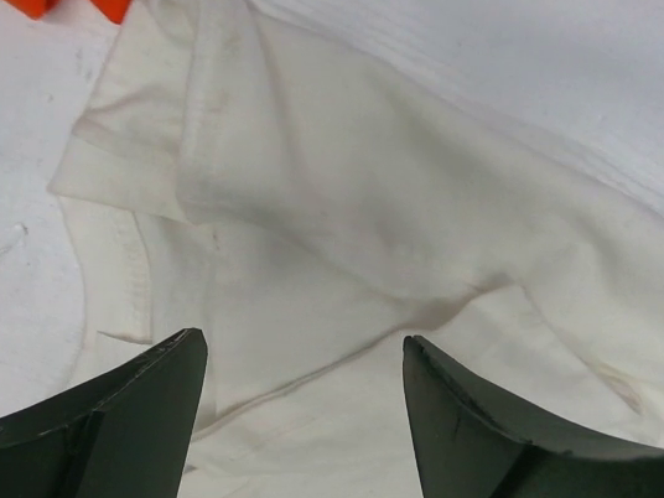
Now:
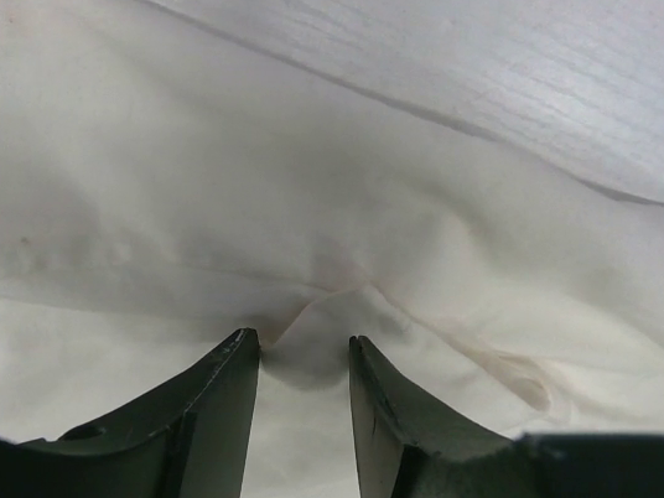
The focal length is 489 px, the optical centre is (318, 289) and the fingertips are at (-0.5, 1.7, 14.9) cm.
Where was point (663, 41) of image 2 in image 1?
out of view
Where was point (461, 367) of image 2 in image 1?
[575, 366]
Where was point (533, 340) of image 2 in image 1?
[633, 359]
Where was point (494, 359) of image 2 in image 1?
[598, 372]
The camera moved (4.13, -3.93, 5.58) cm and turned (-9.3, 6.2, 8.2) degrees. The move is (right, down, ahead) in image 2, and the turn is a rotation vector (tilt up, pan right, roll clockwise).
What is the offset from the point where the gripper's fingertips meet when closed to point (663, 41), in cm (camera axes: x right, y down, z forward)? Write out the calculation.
Match in image 1: out of view, so can't triangulate
Estimated depth ~ 13.1 cm
Right of the camera ~ 9.4 cm
Down from the camera ~ -6.7 cm
From the fingertips = (right, down, depth) - fingertips = (9.4, -6.7, 13.1) - (-0.5, 1.7, 14.9) = (9.9, -8.4, -1.8) cm
Between the fingers? no
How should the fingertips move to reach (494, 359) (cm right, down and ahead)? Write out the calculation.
Match in image 1: (598, 372)
Lens distortion: small
With the camera's turn undone = (598, 372) rotated by (9.3, -6.2, -8.2) degrees = (533, 255)
Shift in y = 255 - 359 = -104 px
Pixels from centre = 255 - 289 = -34 px
Depth = (focal length * move down - pixels from centre * move ahead) / shift = (489 * (-3.93) - (-34) * 5.58) / (-104) = (-1921.77 - (-189.72)) / (-104) = -1732.05 / (-104) = 16.7 cm
Right of the camera = (x - centre x) * depth / focal length = (494 - 318) * 16.7 / 489 = 6.0 cm
Down from the camera = (y - centre y) * depth / focal length = (359 - 289) * 16.7 / 489 = 2.4 cm
From the fingertips = (right, down, depth) - fingertips = (6.0, 2.4, 16.7) - (-0.5, 1.7, 14.9) = (6.5, 0.7, 1.8) cm
Between the fingers? no
